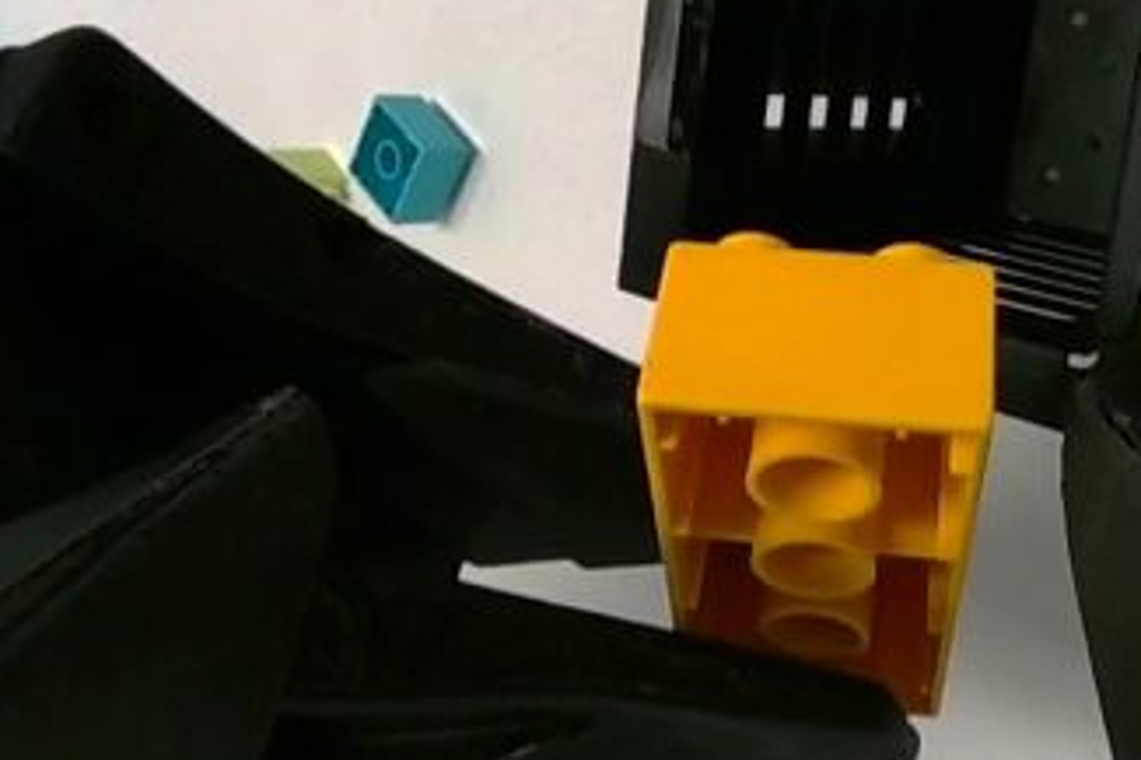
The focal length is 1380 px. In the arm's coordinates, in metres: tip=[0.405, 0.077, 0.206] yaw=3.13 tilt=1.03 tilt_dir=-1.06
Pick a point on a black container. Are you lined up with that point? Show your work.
Black container: at (1037, 71)
Where the gripper would land if lowered vertically: (982, 373)
Gap right in the picture ≈ -0.048 m (as if seen from straight overhead; perspective puts the point's pixel right of the landing spot)
Gap up in the picture ≈ 0.054 m
Picture right, in the arm's axes = (cos(yaw), sin(yaw)) = (cos(3.13), sin(3.13)) = (-1.000, 0.012)
Picture up, in the arm's axes = (-sin(yaw), cos(yaw)) = (-0.012, -1.000)
Move = gap right × picture right + gap up × picture up = -0.048 × (-1.000, 0.012) + 0.054 × (-0.012, -1.000) = (0.047, -0.055) m
New position = tip + move = (0.405, 0.077) + (0.047, -0.055) = (0.452, 0.022) m
Distance to move = √(0.047² + (-0.055)²) = 0.072 m
Lined up (within 0.02 m)? 0.072 ≥ 0.02, so no
